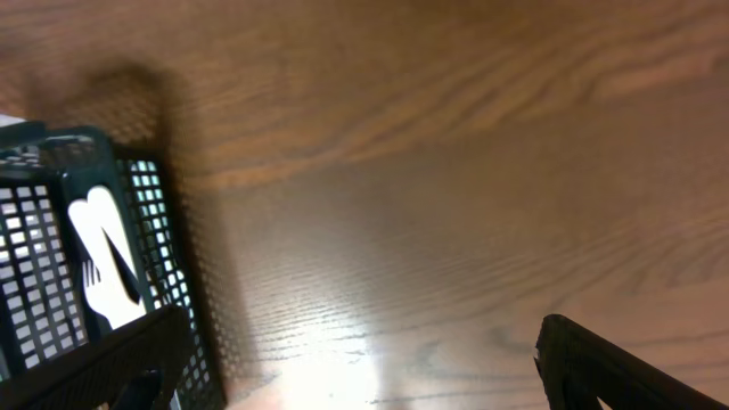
hand lateral shift for the fork near (109, 302) ... 236 millimeters left.
hand lateral shift for the basket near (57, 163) ... 261 millimeters left.
tool tip to the basket along axis ... 225 millimeters.
